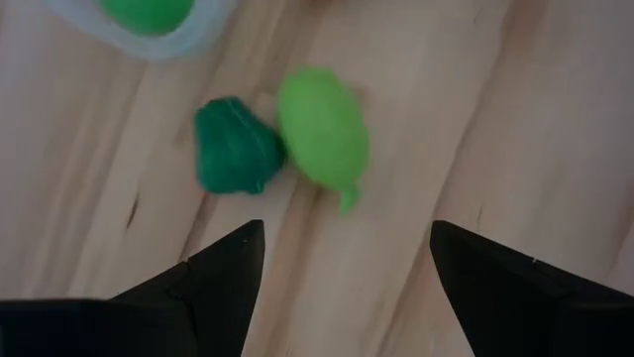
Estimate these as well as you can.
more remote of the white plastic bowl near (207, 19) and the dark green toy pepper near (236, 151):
The dark green toy pepper
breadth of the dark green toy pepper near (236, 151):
0.046 metres
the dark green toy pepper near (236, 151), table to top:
0.038 metres
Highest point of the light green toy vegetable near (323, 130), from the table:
0.042 metres
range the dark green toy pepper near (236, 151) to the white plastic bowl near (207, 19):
0.063 metres
